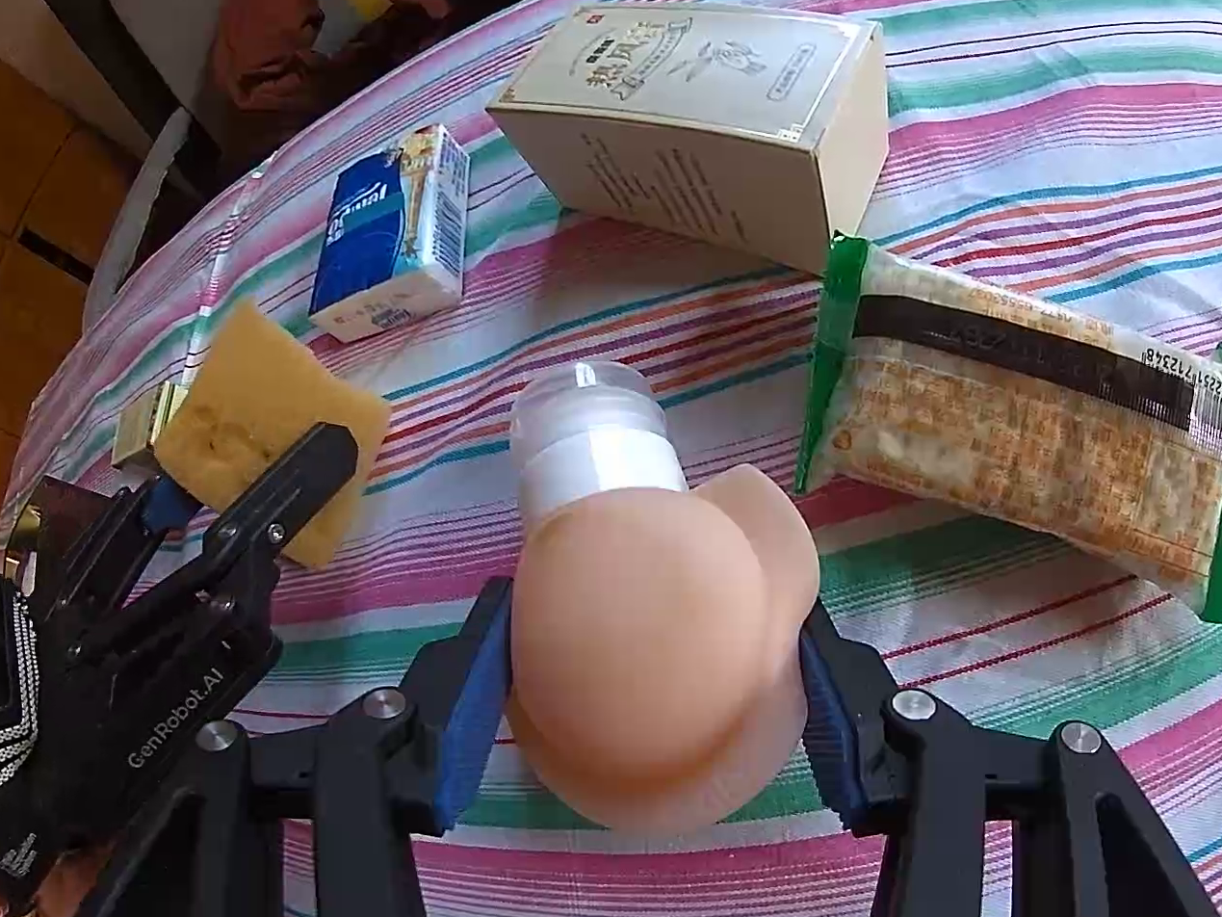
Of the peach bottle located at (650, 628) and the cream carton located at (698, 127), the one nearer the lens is the peach bottle.
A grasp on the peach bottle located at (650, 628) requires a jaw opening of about 5.4cm.
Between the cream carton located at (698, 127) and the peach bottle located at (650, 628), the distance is 10.0cm.
